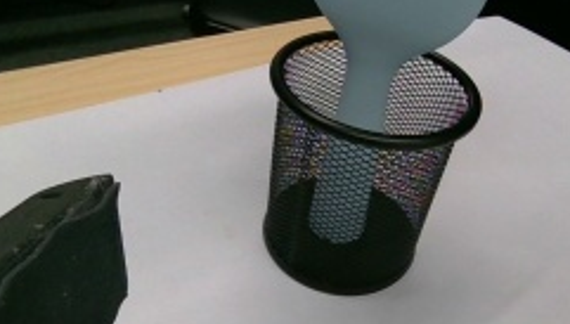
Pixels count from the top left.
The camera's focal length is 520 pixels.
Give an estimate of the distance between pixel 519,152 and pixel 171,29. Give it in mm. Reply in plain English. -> Pixel 519,152 and pixel 171,29 sit about 1637mm from each other.
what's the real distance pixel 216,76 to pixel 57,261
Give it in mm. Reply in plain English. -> Pixel 57,261 lies at a distance from pixel 216,76 of about 368mm.
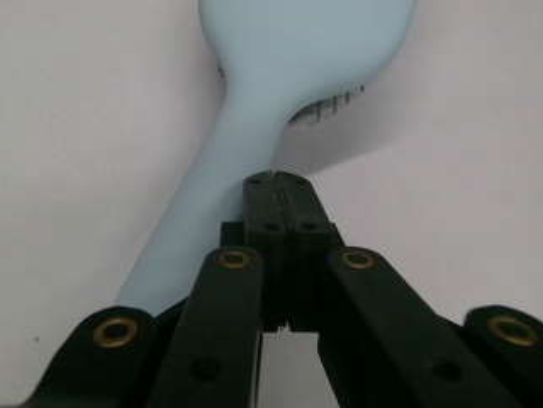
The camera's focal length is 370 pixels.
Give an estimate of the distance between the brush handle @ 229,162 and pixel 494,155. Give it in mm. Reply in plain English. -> The brush handle @ 229,162 and pixel 494,155 sit about 115mm from each other.
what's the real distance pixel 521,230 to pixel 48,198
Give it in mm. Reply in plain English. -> Pixel 48,198 lies at a distance from pixel 521,230 of about 173mm.
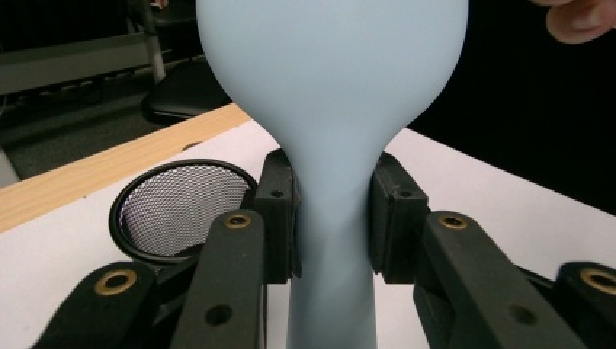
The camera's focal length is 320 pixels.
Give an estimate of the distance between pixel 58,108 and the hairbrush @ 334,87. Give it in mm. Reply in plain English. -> Pixel 58,108 and the hairbrush @ 334,87 sit about 2050mm from each other.
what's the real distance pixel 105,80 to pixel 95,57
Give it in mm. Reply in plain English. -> Pixel 95,57 lies at a distance from pixel 105,80 of about 590mm.
